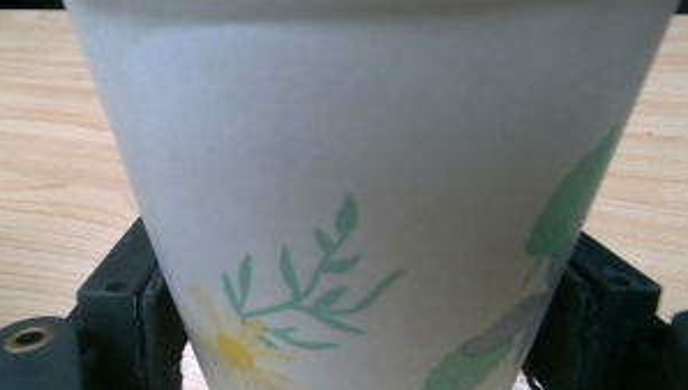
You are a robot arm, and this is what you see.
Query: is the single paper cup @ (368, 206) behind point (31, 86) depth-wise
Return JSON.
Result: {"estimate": false}
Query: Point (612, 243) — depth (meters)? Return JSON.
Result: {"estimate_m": 0.215}
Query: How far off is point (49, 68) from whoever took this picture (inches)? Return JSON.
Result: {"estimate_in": 15.8}
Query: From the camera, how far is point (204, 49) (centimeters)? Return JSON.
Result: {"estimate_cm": 4.0}
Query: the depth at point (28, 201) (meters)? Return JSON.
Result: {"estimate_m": 0.270}
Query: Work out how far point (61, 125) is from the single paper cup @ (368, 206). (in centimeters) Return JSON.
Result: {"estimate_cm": 34.9}
